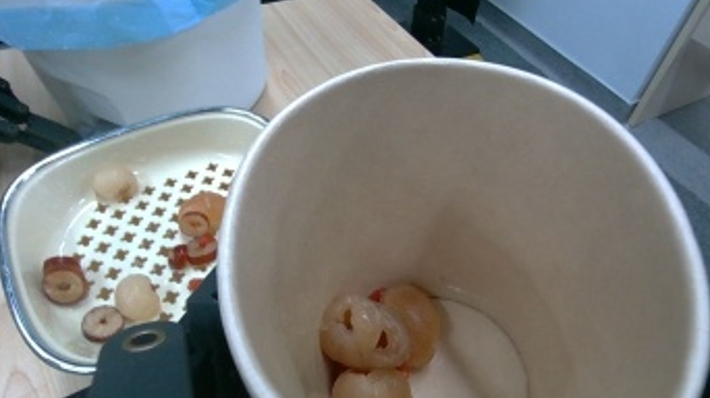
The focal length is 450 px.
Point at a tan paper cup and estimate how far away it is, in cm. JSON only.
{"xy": [439, 175], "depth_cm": 12.6}
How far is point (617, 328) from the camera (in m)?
0.085
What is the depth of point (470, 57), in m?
1.697
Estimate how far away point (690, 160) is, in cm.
142.3
